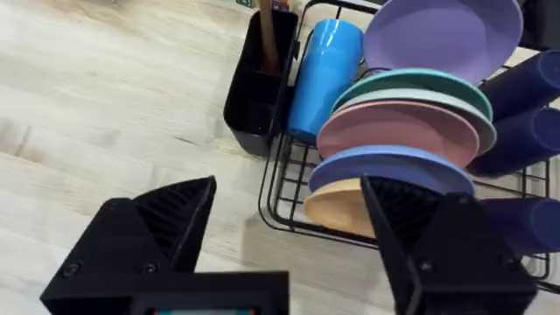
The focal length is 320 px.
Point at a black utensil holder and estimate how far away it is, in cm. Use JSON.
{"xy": [255, 109], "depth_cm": 45.1}
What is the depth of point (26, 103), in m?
0.461
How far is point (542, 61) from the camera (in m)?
0.371
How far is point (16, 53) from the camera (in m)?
0.481
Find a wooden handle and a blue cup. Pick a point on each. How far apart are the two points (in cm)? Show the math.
Wooden handle: at (267, 27), depth ≈ 36.3 cm
Blue cup: at (528, 143), depth ≈ 35.6 cm
Difference in the image plane ≈ 32.0 cm
Depth difference = 36.3 − 35.6 = 0.7 cm
Total distance = √(difference in the image plane² + depth difference²) = √(32.0² + 0.7²) = 32.0 cm
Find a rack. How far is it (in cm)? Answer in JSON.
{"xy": [292, 158], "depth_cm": 45.3}
